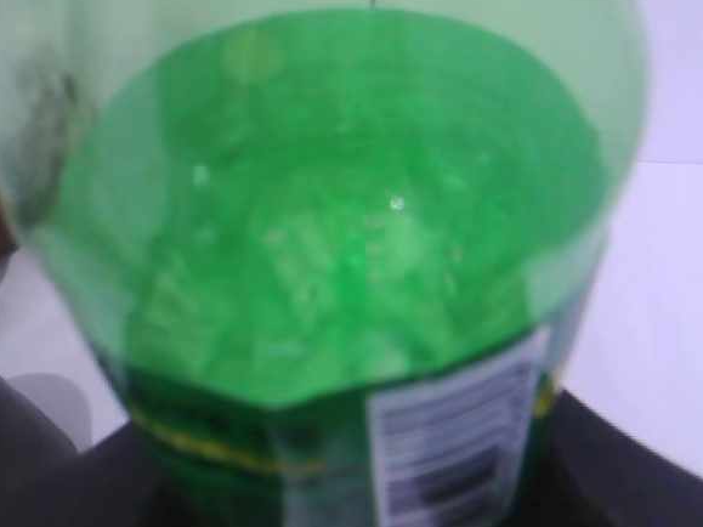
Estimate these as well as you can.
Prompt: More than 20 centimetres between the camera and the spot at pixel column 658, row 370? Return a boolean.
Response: True

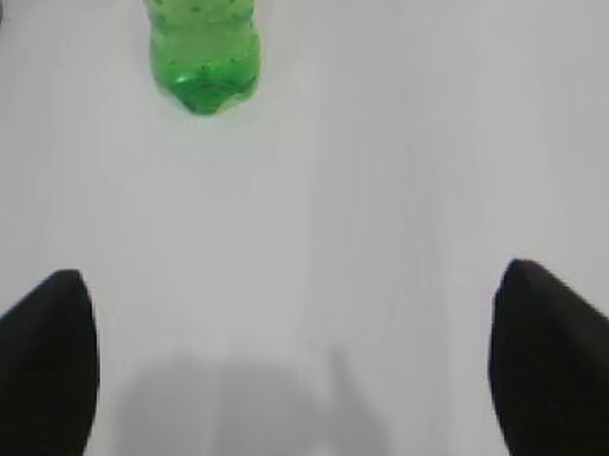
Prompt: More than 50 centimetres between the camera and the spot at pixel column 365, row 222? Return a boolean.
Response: False

